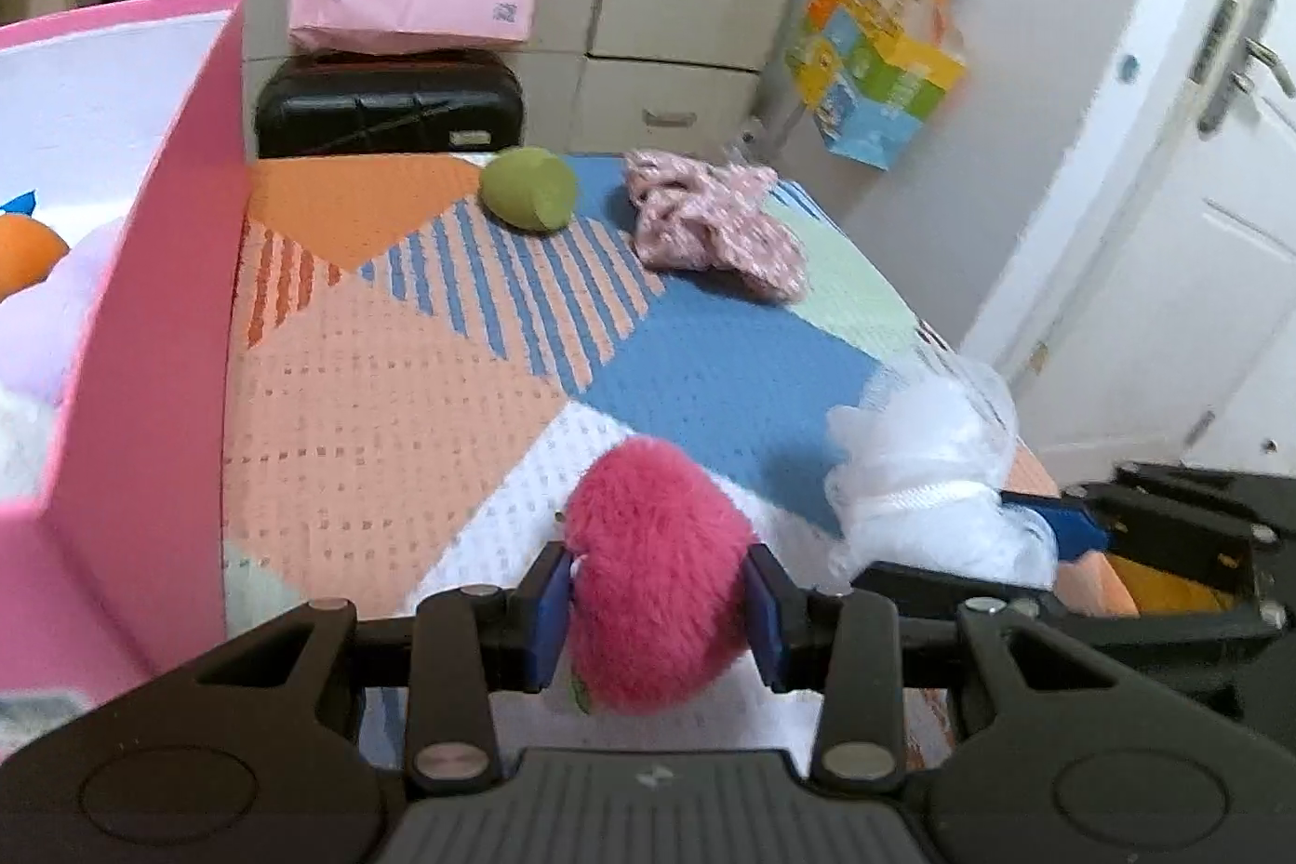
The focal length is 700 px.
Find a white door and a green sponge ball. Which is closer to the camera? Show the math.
White door: at (1201, 243), depth: about 75.3 cm
Green sponge ball: at (529, 188), depth: about 31.4 cm
Depths: 31.4 < 75.3
Closer: green sponge ball
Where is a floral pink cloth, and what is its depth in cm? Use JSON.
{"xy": [717, 230], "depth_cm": 30.6}
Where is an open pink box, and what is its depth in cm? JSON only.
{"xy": [140, 382], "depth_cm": 11.4}
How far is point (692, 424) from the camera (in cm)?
26.6
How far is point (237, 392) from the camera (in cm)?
22.1
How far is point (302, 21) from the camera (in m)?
0.68
